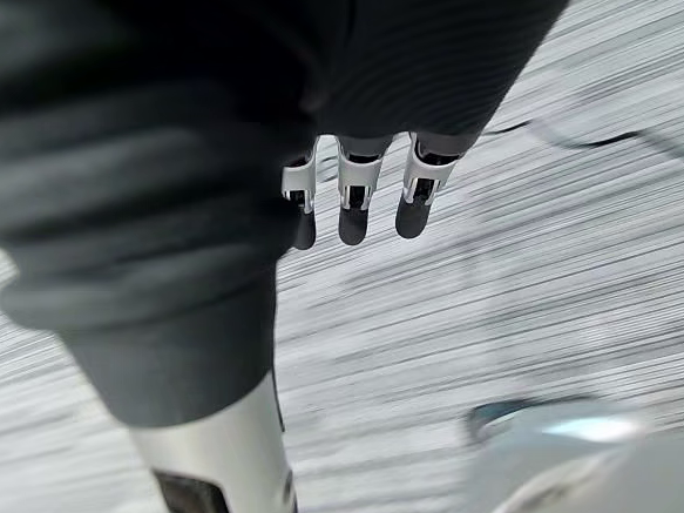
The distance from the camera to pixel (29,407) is 76.2 cm.
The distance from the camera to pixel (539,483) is 42.9 cm.
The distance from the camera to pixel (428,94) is 7.7 cm.
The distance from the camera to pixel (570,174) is 52.1 cm.
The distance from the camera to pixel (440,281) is 54.0 cm.
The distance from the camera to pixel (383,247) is 57.7 cm.
